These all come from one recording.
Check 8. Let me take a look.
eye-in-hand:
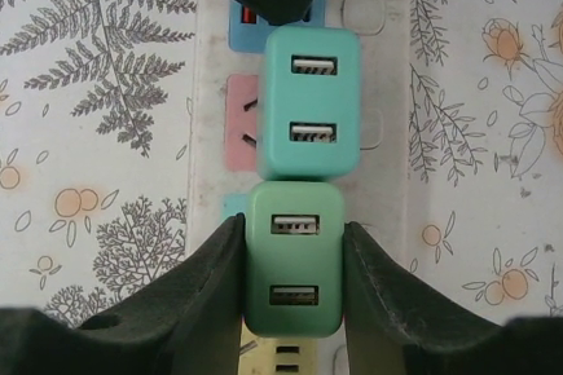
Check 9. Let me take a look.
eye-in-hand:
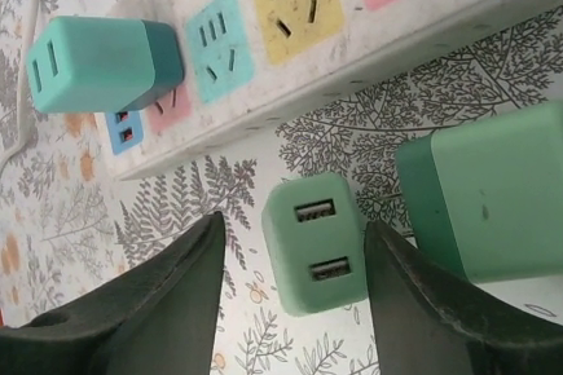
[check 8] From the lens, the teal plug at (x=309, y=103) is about 13.3 cm away.
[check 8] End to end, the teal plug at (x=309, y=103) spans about 4.0 cm.
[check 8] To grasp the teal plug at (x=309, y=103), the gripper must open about 2.6 cm.
